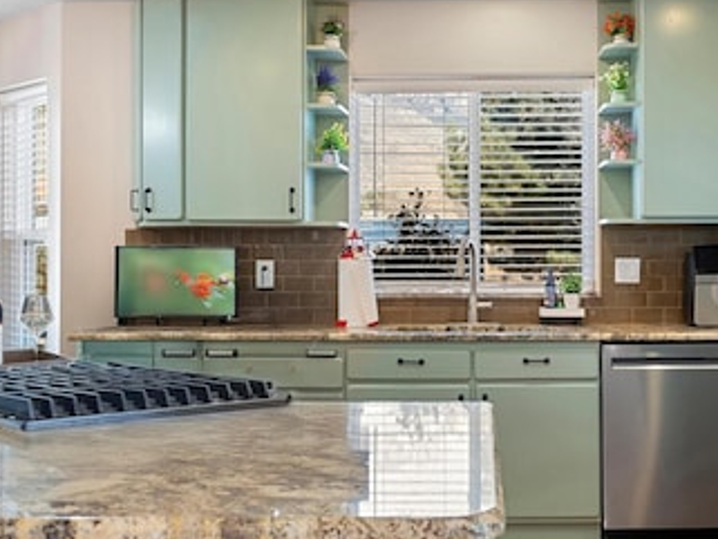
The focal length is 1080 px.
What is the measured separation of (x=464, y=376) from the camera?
14.8 feet

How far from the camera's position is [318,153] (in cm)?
497

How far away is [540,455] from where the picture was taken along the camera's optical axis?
4460 mm

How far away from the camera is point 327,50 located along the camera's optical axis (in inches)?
191

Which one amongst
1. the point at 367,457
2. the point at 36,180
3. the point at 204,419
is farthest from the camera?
the point at 36,180

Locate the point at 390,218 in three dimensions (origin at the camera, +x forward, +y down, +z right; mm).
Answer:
(5244, -250, 155)

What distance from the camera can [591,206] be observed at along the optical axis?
201 inches

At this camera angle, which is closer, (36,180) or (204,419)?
(204,419)

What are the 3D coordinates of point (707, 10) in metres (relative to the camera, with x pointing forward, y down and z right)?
(4.56, -1.13, 1.52)

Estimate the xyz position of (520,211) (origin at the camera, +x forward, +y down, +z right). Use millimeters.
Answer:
(5152, -280, 777)

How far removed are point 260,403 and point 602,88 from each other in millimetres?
3246

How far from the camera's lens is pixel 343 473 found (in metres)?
1.59

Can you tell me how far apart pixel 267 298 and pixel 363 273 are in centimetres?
58

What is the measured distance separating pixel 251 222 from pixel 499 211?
3.89 ft

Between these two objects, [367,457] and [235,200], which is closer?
[367,457]

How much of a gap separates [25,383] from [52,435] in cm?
44

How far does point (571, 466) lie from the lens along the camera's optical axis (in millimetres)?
4449

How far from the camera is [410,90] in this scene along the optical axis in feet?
17.1

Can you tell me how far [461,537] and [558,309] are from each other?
362 cm

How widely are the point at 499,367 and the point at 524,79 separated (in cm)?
148

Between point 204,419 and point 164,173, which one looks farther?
point 164,173

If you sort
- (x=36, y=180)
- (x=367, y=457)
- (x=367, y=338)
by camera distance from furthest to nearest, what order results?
(x=36, y=180) > (x=367, y=338) > (x=367, y=457)

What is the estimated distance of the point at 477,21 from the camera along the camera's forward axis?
16.7 ft
